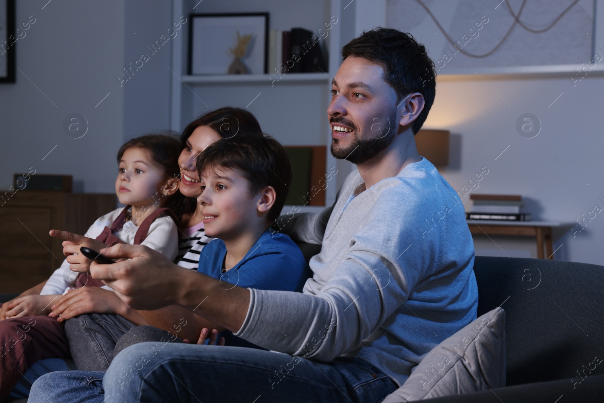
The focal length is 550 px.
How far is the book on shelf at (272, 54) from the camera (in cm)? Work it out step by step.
Edges: (272, 29), (271, 73)
Real size ~ 28.3 cm
Size in the image = sqrt((272 - 271)**2 + (73 - 29)**2) = 44 px
Distance from the camera = focal length * real size / size in the image = 550 * 28.3 / 44 = 353.8 cm
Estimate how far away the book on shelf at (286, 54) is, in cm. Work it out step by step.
Edges: (287, 30), (285, 72)
Real size ~ 26.3 cm
Size in the image = sqrt((287 - 285)**2 + (72 - 30)**2) = 42 px
Distance from the camera = focal length * real size / size in the image = 550 * 26.3 / 42 = 344.4 cm
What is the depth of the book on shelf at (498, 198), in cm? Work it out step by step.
Edges: (469, 197), (521, 198)
Real size ~ 31.1 cm
Size in the image = sqrt((521 - 469)**2 + (198 - 197)**2) = 52 px
Distance from the camera = focal length * real size / size in the image = 550 * 31.1 / 52 = 328.9 cm
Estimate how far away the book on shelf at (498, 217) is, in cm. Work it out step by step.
Edges: (466, 216), (530, 217)
Real size ~ 38.1 cm
Size in the image = sqrt((530 - 466)**2 + (217 - 216)**2) = 64 px
Distance from the camera = focal length * real size / size in the image = 550 * 38.1 / 64 = 327.4 cm
